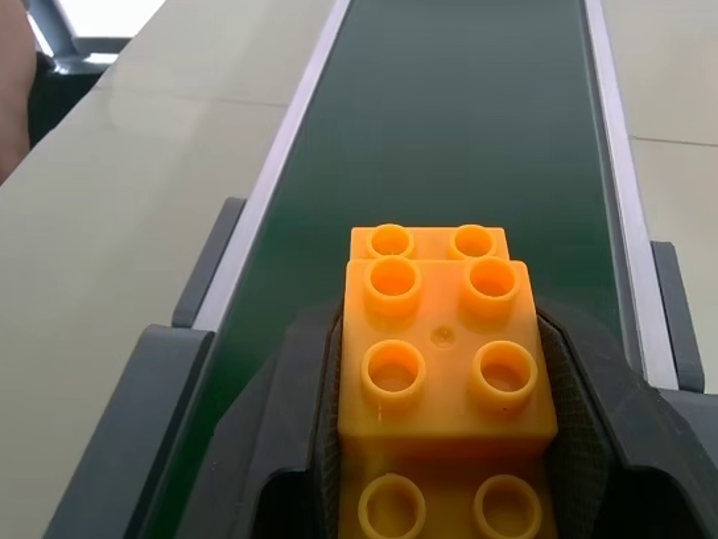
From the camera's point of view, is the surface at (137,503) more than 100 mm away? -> no
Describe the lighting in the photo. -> The scene is lit well enough to see clearly, with a very bright patch in the top left corner.
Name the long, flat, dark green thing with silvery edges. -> It looks like a conveyor belt.
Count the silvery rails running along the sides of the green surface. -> There are two silvery rails.
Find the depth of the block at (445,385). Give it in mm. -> 77
